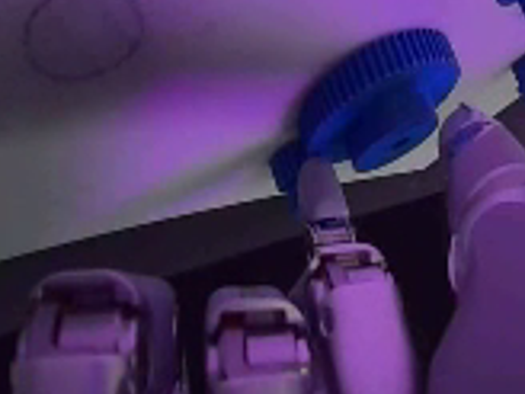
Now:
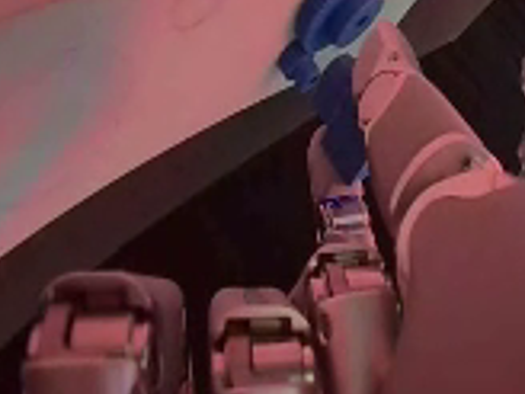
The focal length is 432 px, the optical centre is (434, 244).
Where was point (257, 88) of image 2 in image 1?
[241, 185]
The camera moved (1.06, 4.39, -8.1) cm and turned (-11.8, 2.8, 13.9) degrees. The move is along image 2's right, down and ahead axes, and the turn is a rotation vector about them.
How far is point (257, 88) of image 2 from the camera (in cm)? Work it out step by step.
In image 1: (241, 185)
Lens distortion: too large to triangulate
Depth ~ 24.7 cm
